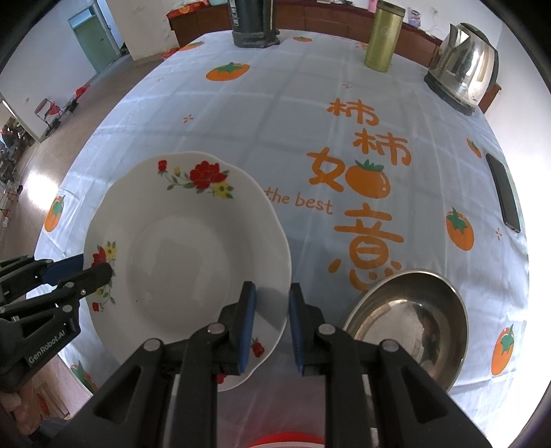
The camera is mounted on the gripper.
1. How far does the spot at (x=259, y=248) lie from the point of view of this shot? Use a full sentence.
Along the camera's viewing axis, the spot at (x=259, y=248) is 13.1cm out.
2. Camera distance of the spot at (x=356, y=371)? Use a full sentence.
The camera's distance to the spot at (x=356, y=371) comes out to 5.2cm.
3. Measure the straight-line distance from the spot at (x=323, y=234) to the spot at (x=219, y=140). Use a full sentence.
The actual distance between the spot at (x=323, y=234) and the spot at (x=219, y=140) is close to 18.0cm.
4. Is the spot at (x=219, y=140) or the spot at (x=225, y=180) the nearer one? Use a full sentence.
Of the spot at (x=219, y=140) and the spot at (x=225, y=180), nearest the camera position is the spot at (x=225, y=180).
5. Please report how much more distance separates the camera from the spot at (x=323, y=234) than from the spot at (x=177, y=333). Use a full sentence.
Along the optical axis, the spot at (x=323, y=234) is offset behind the spot at (x=177, y=333) by 6.2cm.
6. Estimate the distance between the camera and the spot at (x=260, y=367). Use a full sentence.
The range from the camera to the spot at (x=260, y=367) is 16.6cm.
